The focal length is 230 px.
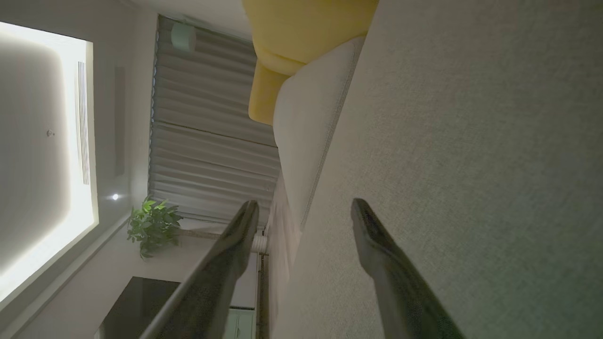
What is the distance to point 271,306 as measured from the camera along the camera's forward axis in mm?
2390

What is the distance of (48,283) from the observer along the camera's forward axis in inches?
85.43

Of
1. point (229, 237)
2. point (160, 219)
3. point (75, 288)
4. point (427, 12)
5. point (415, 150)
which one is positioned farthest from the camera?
point (160, 219)

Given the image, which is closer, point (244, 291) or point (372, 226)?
point (372, 226)

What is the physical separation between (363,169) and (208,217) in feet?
13.964

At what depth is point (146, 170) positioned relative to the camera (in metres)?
3.515

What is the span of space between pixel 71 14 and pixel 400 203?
3.013 metres

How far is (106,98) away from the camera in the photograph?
2586 millimetres

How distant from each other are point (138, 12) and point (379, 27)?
3.738 m

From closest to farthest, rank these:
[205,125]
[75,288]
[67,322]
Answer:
1. [67,322]
2. [75,288]
3. [205,125]

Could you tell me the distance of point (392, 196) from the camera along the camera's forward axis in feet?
0.655

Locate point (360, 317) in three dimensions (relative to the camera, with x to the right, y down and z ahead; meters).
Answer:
(0.053, 0.117, 0.208)

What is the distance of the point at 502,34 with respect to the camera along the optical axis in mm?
131

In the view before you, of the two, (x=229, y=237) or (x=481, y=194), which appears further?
(x=481, y=194)

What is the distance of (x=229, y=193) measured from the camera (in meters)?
3.985

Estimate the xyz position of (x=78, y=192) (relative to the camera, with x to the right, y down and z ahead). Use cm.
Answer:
(-236.9, 4.3, 237.7)

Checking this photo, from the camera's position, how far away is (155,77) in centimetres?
316.9

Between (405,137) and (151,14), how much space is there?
150.52 inches

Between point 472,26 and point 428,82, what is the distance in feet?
0.141

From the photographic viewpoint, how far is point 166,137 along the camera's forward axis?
348.5cm

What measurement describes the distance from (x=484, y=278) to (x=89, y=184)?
3385 millimetres

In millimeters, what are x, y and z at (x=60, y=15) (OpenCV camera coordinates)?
(-1961, -1405, 1725)

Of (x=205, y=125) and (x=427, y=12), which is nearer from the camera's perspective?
(x=427, y=12)
